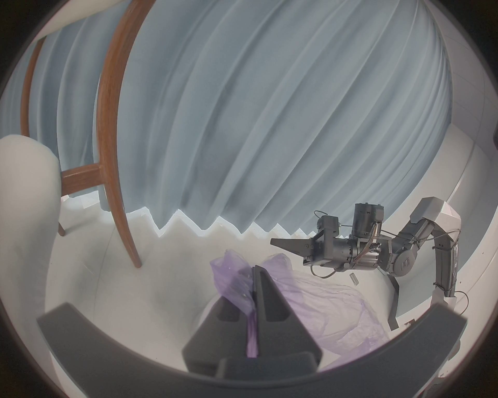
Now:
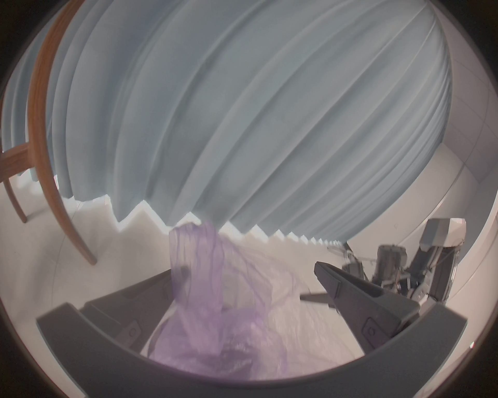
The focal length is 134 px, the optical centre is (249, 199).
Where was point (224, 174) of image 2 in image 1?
[248, 180]
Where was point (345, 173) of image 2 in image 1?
[355, 168]
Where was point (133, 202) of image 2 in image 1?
[171, 211]
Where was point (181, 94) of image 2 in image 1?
[208, 117]
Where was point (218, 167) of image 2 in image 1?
[242, 175]
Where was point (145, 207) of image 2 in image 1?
[181, 215]
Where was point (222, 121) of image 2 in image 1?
[246, 138]
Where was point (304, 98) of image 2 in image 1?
[310, 109]
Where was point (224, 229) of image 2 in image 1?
[250, 229]
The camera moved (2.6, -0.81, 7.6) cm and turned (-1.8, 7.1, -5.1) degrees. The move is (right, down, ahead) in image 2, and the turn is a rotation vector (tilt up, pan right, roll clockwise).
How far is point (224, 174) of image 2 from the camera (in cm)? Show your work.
Match in image 1: (248, 180)
Lens distortion: small
Without the rotation = (248, 180) rotated by (1.8, -7.1, 5.1) degrees = (233, 175)
Disparity in x = 233 - 224 = 9 px, too small to triangulate
Estimated depth ≈ 46.1 cm
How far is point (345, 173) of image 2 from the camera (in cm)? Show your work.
Match in image 1: (355, 168)
Lens distortion: too large to triangulate
Estimated depth ≈ 55.9 cm
